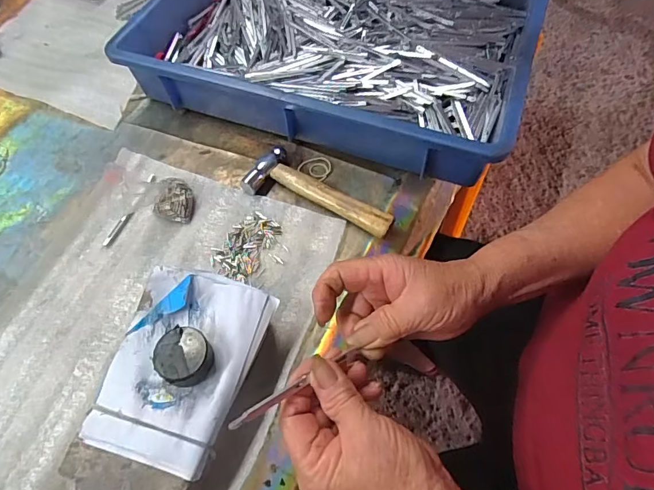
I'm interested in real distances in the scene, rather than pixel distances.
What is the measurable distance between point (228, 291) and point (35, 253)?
213 mm

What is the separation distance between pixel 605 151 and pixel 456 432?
0.75 meters

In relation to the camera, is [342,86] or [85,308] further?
[342,86]

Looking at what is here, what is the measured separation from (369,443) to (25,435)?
26.2cm

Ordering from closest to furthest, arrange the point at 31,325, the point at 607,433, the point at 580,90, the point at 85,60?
the point at 607,433 < the point at 31,325 < the point at 85,60 < the point at 580,90

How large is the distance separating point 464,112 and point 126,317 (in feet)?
1.24

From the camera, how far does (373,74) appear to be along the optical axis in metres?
0.47

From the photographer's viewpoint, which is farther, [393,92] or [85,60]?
[85,60]

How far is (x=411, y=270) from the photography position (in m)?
0.30

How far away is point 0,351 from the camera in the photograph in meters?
0.37

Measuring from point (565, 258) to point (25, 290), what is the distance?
45.1 centimetres

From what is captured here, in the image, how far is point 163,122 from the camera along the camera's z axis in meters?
0.51

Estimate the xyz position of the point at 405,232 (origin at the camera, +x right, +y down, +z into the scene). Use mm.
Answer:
(79, -14, 450)

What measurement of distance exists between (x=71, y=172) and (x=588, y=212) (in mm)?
498

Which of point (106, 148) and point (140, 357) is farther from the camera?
point (106, 148)

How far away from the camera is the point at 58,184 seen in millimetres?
472

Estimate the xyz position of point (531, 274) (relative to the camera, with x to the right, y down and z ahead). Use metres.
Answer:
(0.147, 0.020, 0.324)

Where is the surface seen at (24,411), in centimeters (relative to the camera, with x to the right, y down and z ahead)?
(-22.9, 12.5, 34.8)

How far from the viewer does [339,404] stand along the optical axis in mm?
274

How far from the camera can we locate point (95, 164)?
0.48 meters

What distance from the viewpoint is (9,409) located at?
1.149 ft

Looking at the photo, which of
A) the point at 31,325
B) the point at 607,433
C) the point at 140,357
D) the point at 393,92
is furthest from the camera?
the point at 393,92

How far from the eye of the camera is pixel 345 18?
1.710 feet
